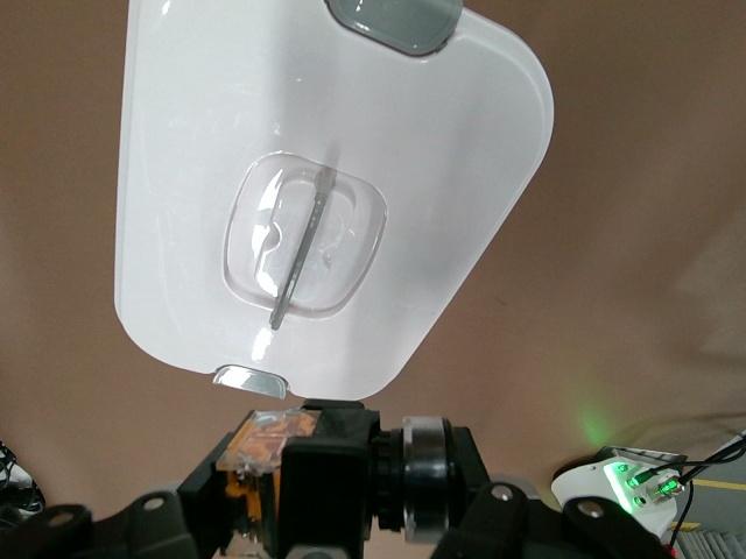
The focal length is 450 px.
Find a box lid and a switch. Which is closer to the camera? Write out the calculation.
Box lid: at (351, 105), depth ≈ 24.5 cm
Switch: at (309, 245), depth ≈ 28.9 cm
Comparison: 24.5 < 28.9
Closer to the camera: box lid
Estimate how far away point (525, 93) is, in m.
0.241
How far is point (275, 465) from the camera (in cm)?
12.3
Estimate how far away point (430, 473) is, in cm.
12.3
